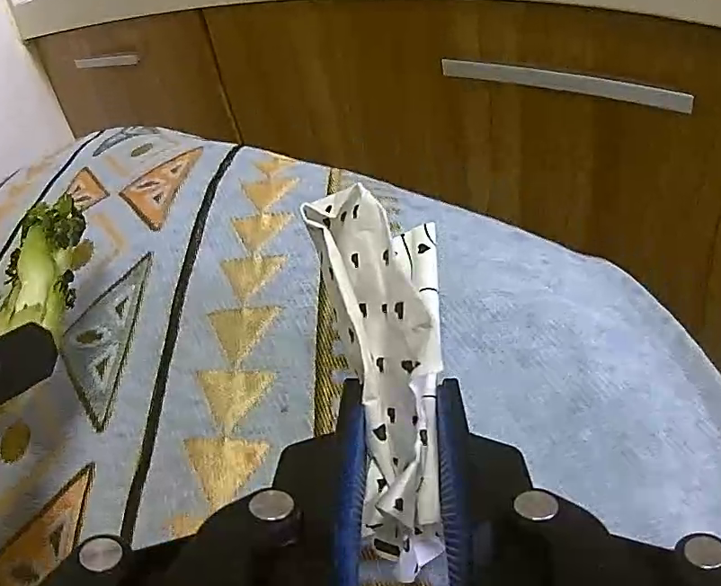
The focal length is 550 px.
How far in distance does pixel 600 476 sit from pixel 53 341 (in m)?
0.173

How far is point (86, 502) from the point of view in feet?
0.516

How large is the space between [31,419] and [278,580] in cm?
16.7

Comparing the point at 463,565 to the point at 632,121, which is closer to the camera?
the point at 463,565

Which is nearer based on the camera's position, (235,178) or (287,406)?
(287,406)

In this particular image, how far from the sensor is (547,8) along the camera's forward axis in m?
0.243

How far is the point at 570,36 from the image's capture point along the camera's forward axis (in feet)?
0.812

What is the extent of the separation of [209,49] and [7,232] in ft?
0.764

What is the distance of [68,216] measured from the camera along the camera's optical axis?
192 millimetres

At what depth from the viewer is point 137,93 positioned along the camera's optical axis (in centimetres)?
53.1

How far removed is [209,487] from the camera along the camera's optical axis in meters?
0.155

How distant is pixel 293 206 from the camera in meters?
0.241

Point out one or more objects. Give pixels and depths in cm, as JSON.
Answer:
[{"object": "crumpled heart-print paper", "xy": [383, 304], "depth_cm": 12.0}]

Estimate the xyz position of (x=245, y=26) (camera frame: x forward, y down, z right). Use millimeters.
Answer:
(378, -198, -89)

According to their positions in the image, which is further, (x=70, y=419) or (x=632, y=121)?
(x=632, y=121)

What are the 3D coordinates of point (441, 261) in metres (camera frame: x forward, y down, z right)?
(0.205, -0.012, 0.030)

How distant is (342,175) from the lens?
257 mm

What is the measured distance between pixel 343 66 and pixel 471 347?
0.830 feet
